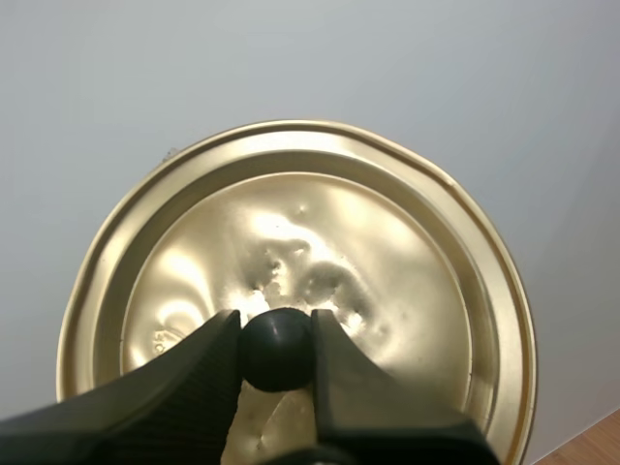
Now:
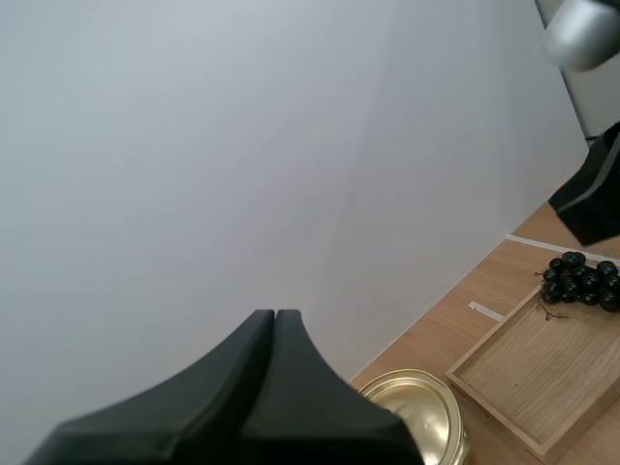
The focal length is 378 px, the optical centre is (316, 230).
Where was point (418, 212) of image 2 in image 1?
[604, 314]
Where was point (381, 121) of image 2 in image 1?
[589, 199]
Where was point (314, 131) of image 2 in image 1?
[502, 210]
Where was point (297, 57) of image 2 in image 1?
[503, 112]
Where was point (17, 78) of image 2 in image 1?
[145, 133]
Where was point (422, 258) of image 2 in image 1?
[595, 367]
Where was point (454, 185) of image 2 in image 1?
out of view
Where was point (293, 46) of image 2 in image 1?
[500, 97]
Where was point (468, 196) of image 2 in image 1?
out of view
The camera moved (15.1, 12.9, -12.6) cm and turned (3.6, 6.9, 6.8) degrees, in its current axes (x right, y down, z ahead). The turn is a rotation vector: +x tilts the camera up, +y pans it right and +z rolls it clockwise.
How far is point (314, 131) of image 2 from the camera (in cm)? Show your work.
Match in image 1: (502, 210)
Lens distortion: small
With the camera's turn undone = (502, 210) rotated by (-3.6, -6.9, -6.8) degrees = (446, 216)
Parallax in x = 446 - 314 = 132 px
Pixels from centre = 446 - 316 = 130 px
Depth = (focal length × move right - pixels from centre × move ahead) / parallax = (378 × 15.1 - 130 × (-12.6)) / 132 = (5707.8 - (-1638)) / 132 = 7345.8 / 132 = 55.6 cm
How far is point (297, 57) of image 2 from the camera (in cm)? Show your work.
Match in image 1: (503, 112)
Lens distortion: small
With the camera's turn undone = (503, 112) rotated by (-3.6, -6.9, -6.8) degrees = (434, 125)
Parallax in x = 434 - 297 = 137 px
Pixels from centre = 434 - 316 = 118 px
Depth = (focal length × move right - pixels from centre × move ahead) / parallax = (378 × 15.1 - 118 × (-12.6)) / 137 = (5707.8 - (-1486.8)) / 137 = 7194.6 / 137 = 52.5 cm
